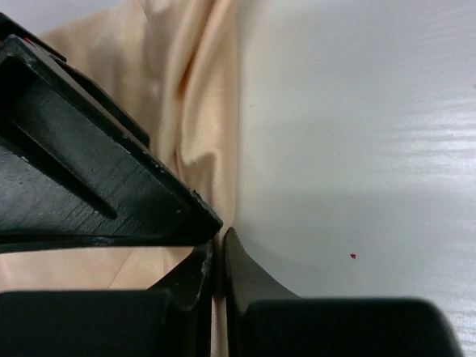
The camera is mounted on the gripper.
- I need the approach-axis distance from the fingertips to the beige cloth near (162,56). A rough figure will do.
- around 0.08 m
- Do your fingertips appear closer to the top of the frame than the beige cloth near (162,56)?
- no
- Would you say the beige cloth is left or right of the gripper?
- left
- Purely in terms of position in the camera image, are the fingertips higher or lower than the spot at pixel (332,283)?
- higher
